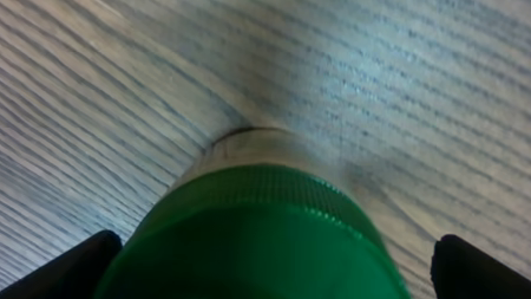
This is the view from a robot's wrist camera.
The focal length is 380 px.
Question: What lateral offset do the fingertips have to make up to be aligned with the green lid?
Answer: 5 mm to the left.

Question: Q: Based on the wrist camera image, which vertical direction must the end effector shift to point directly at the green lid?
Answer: Up.

